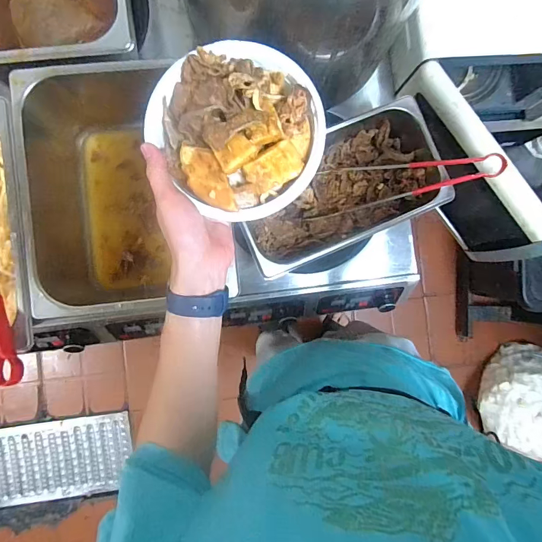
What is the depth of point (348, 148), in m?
0.569
